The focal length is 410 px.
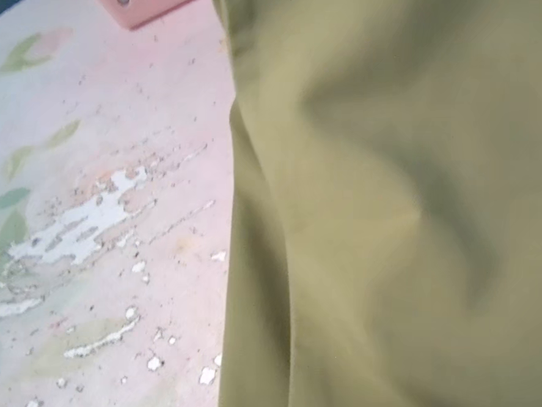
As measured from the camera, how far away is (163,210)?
280mm

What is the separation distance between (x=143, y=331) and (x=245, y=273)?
0.207 ft

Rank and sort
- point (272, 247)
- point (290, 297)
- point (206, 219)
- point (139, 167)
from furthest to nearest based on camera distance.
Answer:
point (139, 167), point (206, 219), point (272, 247), point (290, 297)

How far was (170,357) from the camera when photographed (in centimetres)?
22.0

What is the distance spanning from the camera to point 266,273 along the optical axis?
0.207 m

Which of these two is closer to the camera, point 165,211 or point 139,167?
point 165,211

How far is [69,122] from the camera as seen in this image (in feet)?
1.225

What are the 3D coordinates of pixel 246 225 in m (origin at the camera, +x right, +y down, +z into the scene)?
(-0.010, 0.011, 0.224)

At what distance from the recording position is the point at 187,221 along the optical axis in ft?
0.874

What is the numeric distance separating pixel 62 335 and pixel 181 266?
2.67 inches

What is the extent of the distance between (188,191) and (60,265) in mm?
81

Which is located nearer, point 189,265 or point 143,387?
point 143,387

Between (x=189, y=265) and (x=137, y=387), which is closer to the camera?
(x=137, y=387)

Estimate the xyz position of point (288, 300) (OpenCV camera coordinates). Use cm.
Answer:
(0.9, 4.2, 19.2)

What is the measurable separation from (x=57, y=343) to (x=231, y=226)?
107 millimetres

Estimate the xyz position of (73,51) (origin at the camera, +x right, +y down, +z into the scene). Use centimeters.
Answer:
(-15.9, -12.1, 43.7)

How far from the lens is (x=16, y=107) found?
0.414m

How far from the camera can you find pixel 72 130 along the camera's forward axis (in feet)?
1.200

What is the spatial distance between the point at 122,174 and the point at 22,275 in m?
0.076

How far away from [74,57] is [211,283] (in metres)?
0.281

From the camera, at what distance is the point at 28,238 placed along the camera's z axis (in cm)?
31.4

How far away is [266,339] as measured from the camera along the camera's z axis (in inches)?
7.54

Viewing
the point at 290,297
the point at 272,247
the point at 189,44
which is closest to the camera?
the point at 290,297
